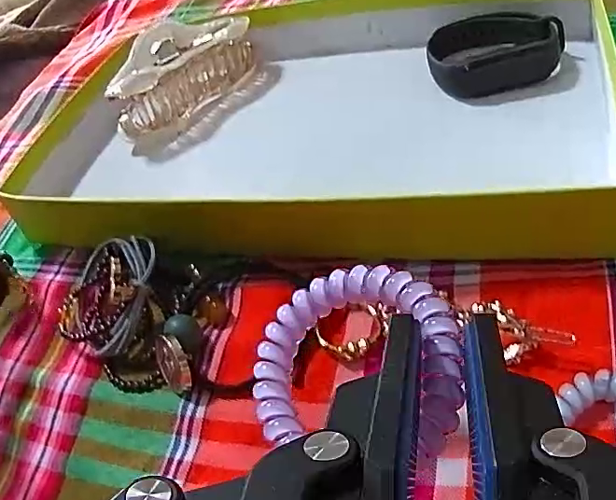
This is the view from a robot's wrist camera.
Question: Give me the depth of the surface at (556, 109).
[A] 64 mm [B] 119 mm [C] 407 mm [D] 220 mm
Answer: D

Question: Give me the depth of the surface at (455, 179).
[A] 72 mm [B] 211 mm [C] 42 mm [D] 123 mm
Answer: B

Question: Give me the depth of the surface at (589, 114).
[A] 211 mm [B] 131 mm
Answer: A

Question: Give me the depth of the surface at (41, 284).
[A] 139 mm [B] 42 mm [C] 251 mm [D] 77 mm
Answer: C

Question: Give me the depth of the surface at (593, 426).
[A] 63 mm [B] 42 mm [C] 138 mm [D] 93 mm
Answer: C

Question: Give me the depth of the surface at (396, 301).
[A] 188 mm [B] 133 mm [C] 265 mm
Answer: B

